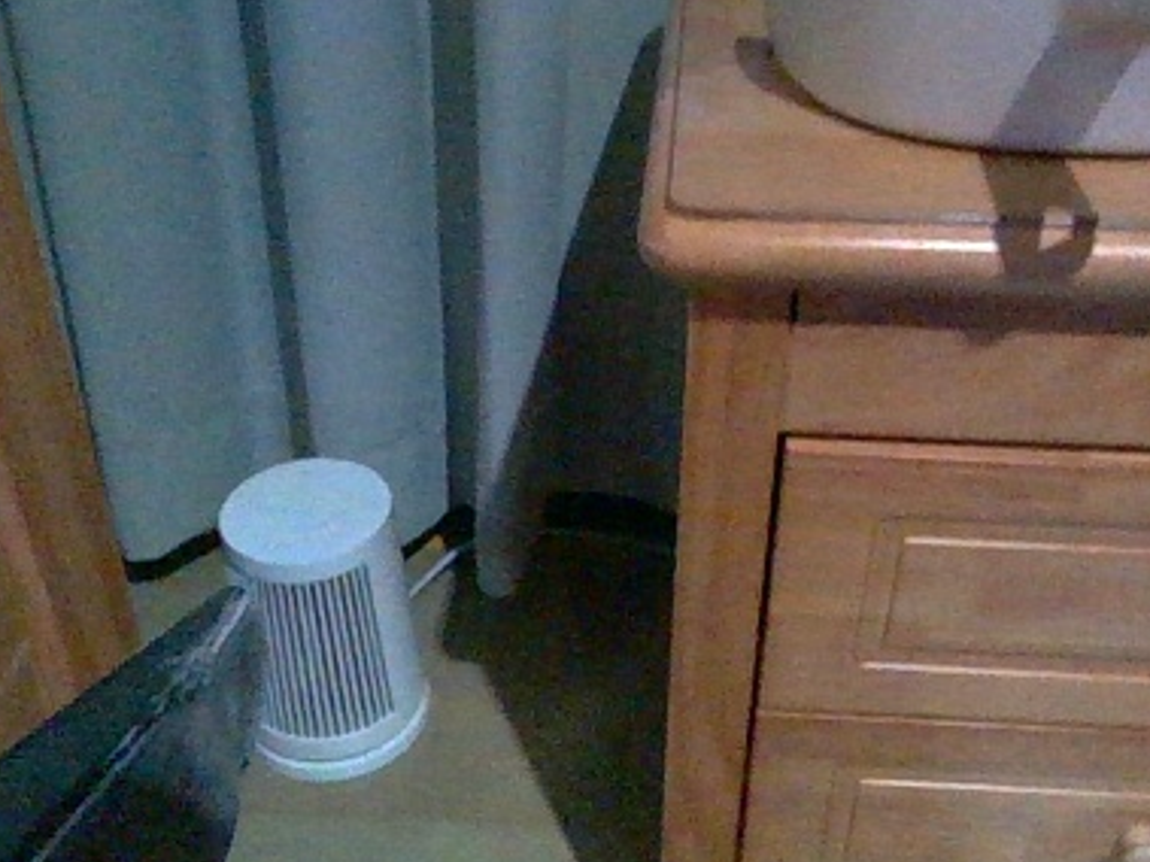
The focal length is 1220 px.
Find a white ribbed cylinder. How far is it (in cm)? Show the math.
Location: (326, 614)
Edges: (296, 463), (354, 776)
Span in the image = √((354 - 296)² + (776 - 463)²) = 318 px
True span ≈ 22.0 cm
Depth = focal length · true span / span in the image = 1220 · 22.0 / 318 = 84.4 cm
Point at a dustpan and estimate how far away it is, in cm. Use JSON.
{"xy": [1033, 53], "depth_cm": 42.8}
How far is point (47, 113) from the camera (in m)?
0.781
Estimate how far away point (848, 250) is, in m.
0.406
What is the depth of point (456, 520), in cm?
100.7
